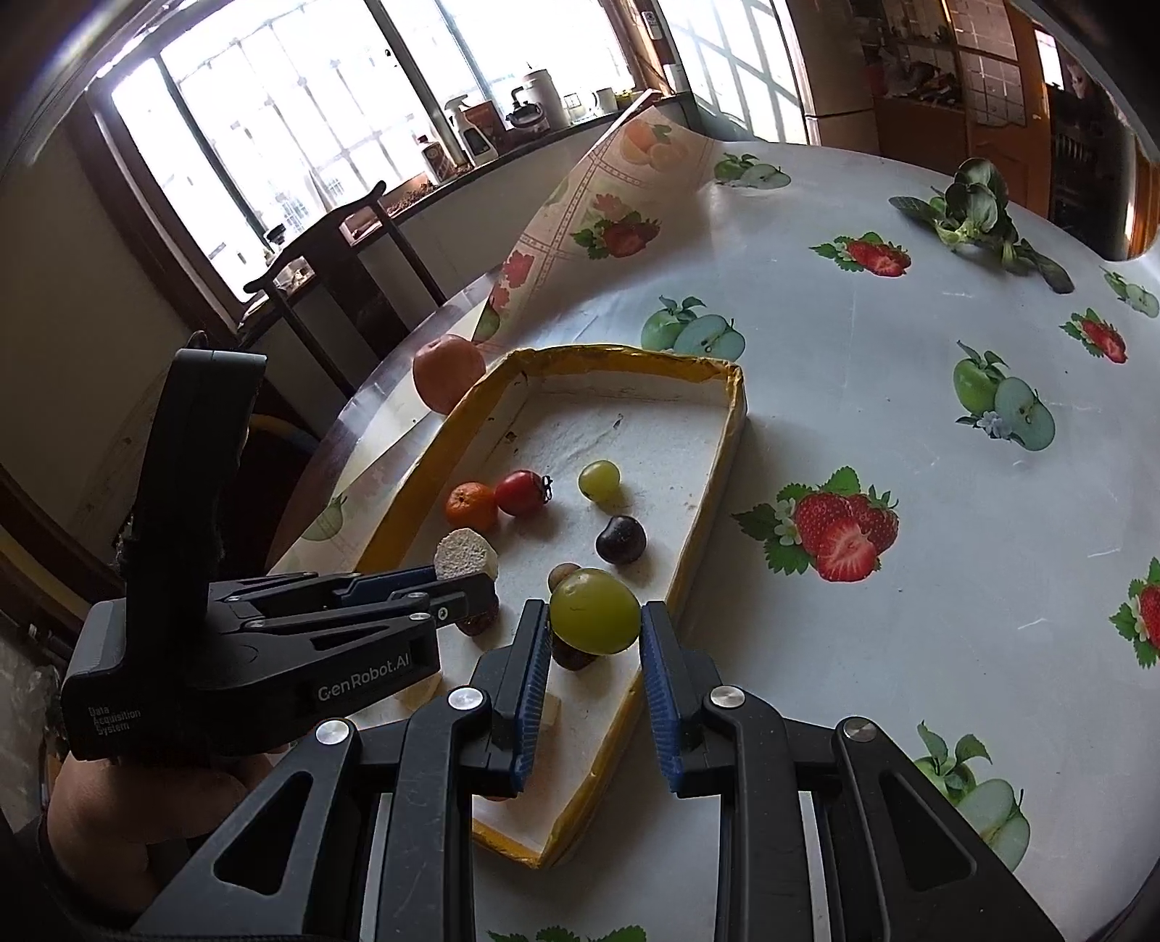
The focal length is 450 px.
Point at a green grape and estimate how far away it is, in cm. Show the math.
Pixel: (594, 613)
Endpoints: (572, 646), (619, 582)
Size in the image = sqrt((619 - 572)^2 + (646 - 582)^2) = 79 px
Physical size: about 2.3 cm
Distance from the camera = focal length * physical size / size in the image = 450 * 2.3 / 79 = 13.1 cm
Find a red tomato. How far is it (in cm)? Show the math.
Pixel: (521, 492)
Endpoints: (494, 493), (550, 493)
Size in the image = 550 - 494 = 56 px
Physical size: about 3.6 cm
Distance from the camera = focal length * physical size / size in the image = 450 * 3.6 / 56 = 28.9 cm
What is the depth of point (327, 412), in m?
1.11
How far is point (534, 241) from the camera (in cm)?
40.8
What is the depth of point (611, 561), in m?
0.24
